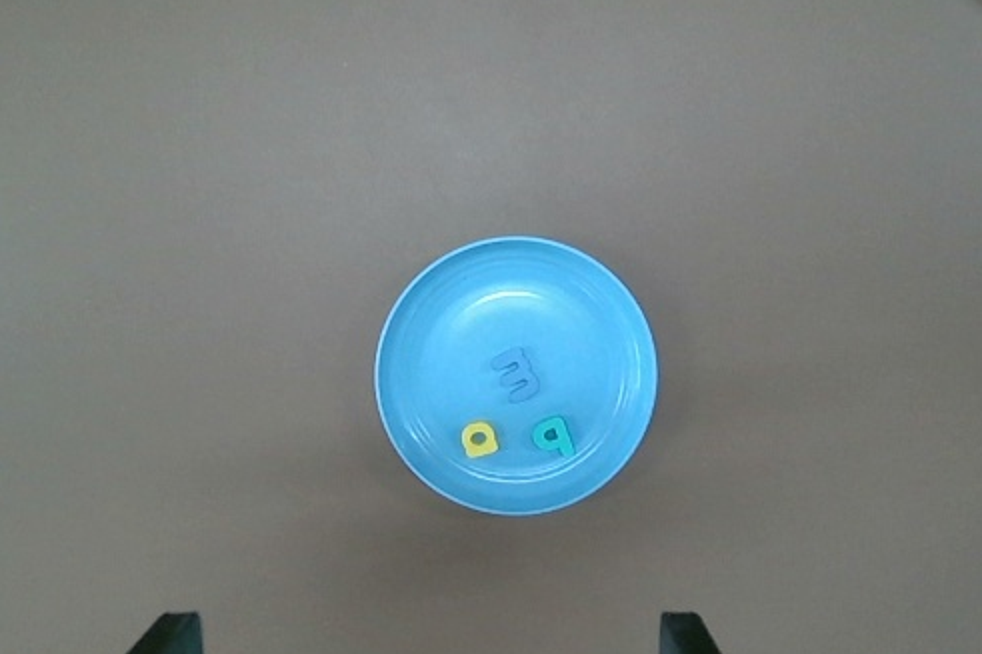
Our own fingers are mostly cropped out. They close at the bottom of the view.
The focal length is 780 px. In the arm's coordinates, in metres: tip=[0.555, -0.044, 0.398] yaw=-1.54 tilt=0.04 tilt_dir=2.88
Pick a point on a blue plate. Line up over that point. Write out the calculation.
Blue plate: at (519, 367)
Where the gripper would land: (475, 350)
Offset right in the image ≈ 0.031 m
Offset up in the image ≈ -0.013 m
Image right, in the arm's axes = (cos(yaw), sin(yaw)) = (cos(-1.54), sin(-1.54)) = (0.031, -1.000)
Image up, in the arm's axes = (-sin(yaw), cos(yaw)) = (1.000, 0.031)
Move = offset right * image right + offset up * image up = 0.031 * (0.031, -1.000) + (-0.013) * (1.000, 0.031) = (-0.012, -0.031) m
Target = tip + move = (0.555, -0.044) + (-0.012, -0.031) = (0.543, -0.075) m
Length of the move = sqrt((-0.012)^2 + (-0.031)^2) = 0.033 m
Lined up before moving (within 0.02 m)? 0.033 >= 0.02, so no
